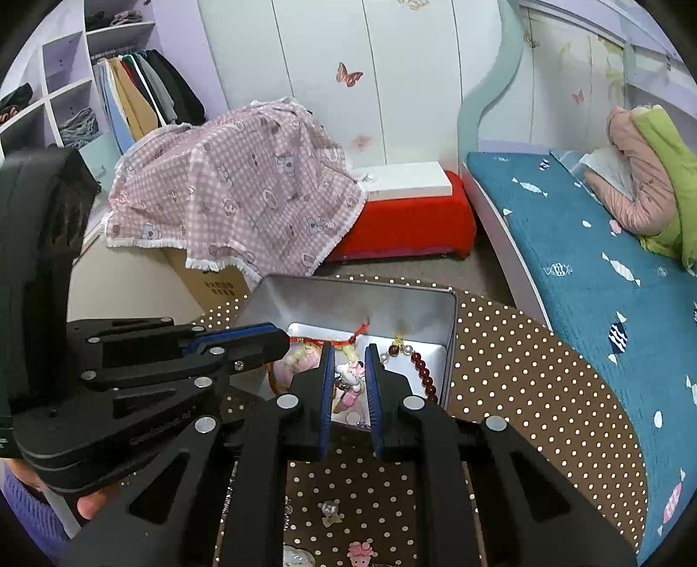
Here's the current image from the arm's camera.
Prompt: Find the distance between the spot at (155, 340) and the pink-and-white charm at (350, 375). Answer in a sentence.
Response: The distance is about 13.6 centimeters.

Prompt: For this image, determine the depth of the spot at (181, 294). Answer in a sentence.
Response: The depth is 98.7 centimeters.

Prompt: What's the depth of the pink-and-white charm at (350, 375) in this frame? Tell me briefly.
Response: Estimated at 19.4 centimeters.

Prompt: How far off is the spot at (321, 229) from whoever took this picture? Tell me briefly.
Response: Around 109.1 centimeters.

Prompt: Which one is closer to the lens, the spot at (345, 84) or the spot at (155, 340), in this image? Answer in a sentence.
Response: The nearer one is the spot at (155, 340).

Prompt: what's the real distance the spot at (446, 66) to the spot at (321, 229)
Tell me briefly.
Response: roughly 96.5 centimeters

